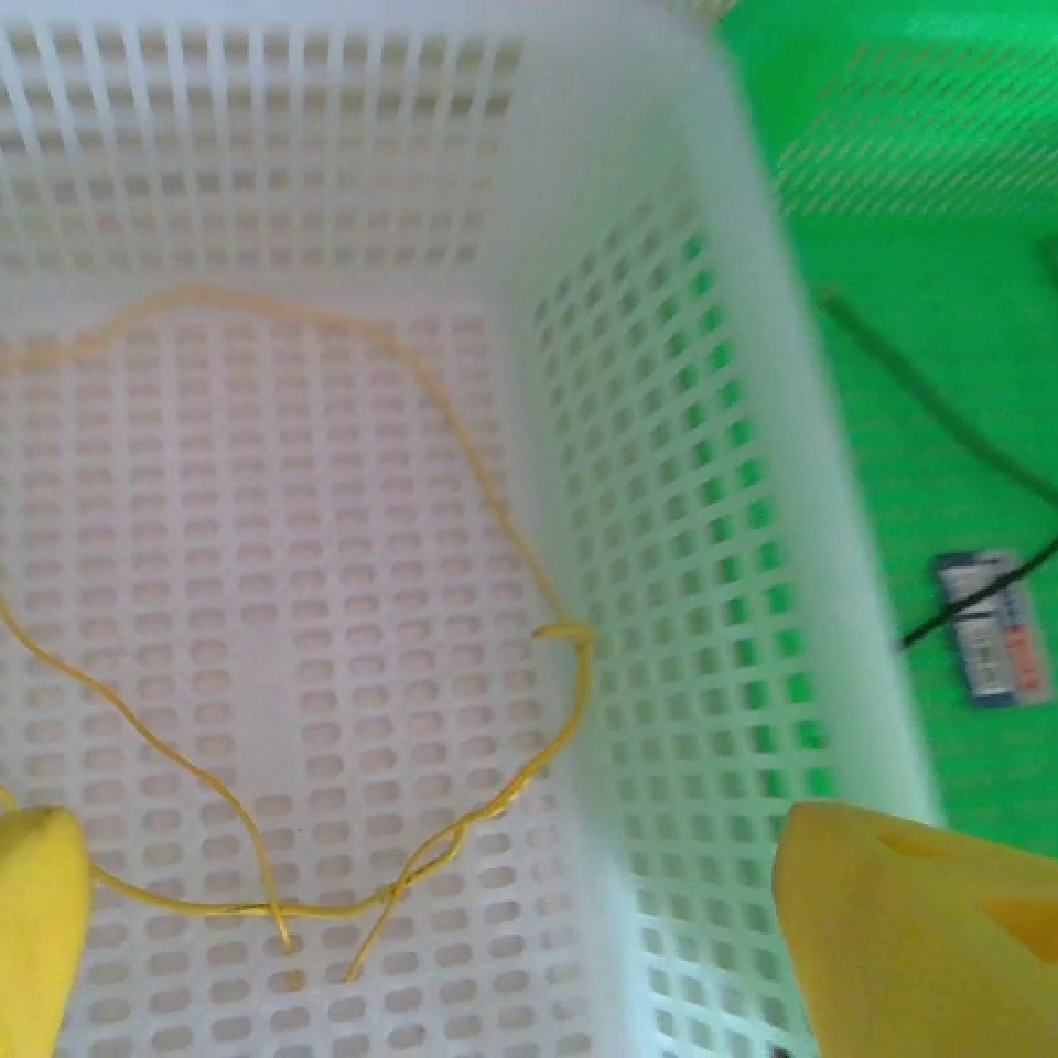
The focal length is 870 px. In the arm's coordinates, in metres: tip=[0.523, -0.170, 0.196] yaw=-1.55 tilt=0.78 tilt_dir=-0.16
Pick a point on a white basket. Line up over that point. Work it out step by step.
White basket: pixel (232, 516)
Going straight down, the gripper lands at: (332, 828)
Offset right in the image: about -0.033 m
Offset up in the image: about 0.092 m
Image right, in the arm's axes = (cos(yaw), sin(yaw)) = (cos(-1.55), sin(-1.55)) = (0.021, -1.000)
Image up, in the arm's axes = (-sin(yaw), cos(yaw)) = (1.000, 0.021)
Move = offset right * image right + offset up * image up = -0.033 * (0.021, -1.000) + 0.092 * (1.000, 0.021) = (0.091, 0.035) m
Target = tip + move = (0.523, -0.170) + (0.091, 0.035) = (0.614, -0.135) m
Length of the move = sqrt(0.091^2 + 0.035^2) = 0.097 m
Already lined up (within 0.02 m)? 0.097 >= 0.02, so no
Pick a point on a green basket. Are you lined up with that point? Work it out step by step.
Green basket: pixel (942, 133)
Going straight down, the gripper lands at: (332, 828)
Offset right in the image: about 0.203 m
Offset up in the image: about 0.226 m
Image right, in the arm's axes = (cos(yaw), sin(yaw)) = (cos(-1.55), sin(-1.55)) = (0.021, -1.000)
Image up, in the arm's axes = (-sin(yaw), cos(yaw)) = (1.000, 0.021)
Move = offset right * image right + offset up * image up = 0.203 * (0.021, -1.000) + 0.226 * (1.000, 0.021) = (0.230, -0.198) m
Target = tip + move = (0.523, -0.170) + (0.230, -0.198) = (0.753, -0.368) m
Length of the move = sqrt(0.230^2 + (-0.198)^2) = 0.303 m
Lined up (within 0.02 m)? 0.303 >= 0.02, so no
